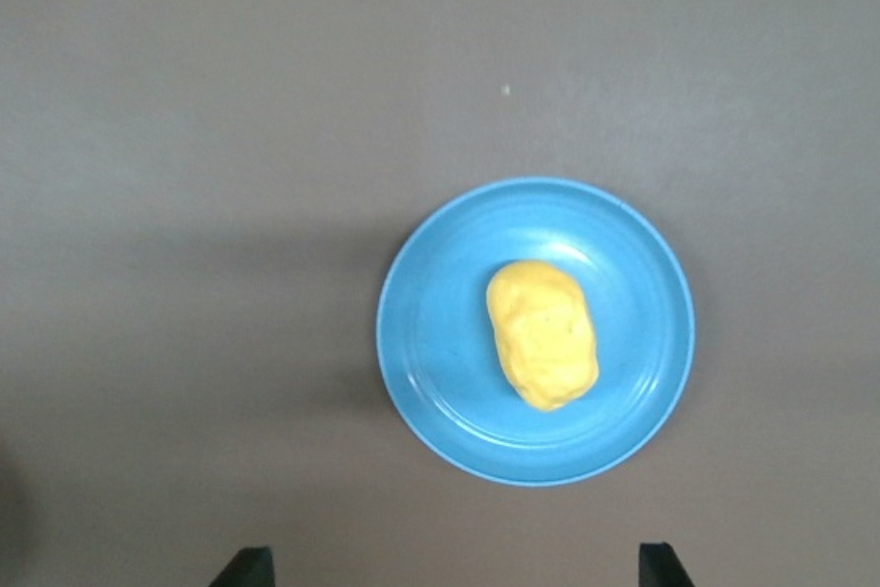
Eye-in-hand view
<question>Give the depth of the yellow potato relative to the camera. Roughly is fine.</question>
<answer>0.35 meters</answer>
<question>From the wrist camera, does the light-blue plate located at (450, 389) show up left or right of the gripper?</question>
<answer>left</answer>
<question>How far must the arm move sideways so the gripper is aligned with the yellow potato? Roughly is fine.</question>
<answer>0.04 meters right</answer>
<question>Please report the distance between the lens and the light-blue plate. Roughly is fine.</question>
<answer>0.41 meters</answer>
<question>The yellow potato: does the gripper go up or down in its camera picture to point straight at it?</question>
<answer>up</answer>
